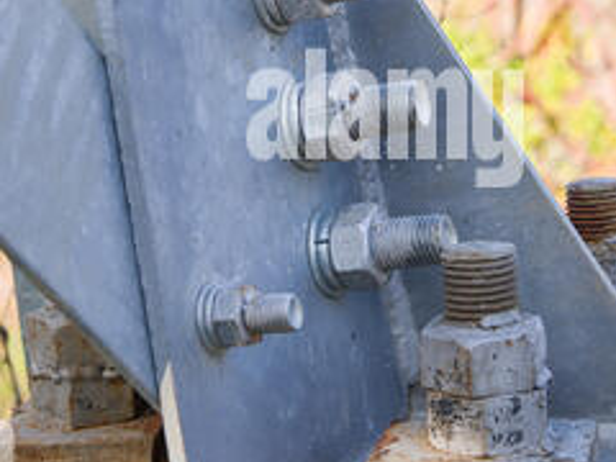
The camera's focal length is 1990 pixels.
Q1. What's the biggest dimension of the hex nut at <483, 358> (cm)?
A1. about 5.5 cm

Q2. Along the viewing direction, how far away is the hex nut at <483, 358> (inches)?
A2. about 34.8 in

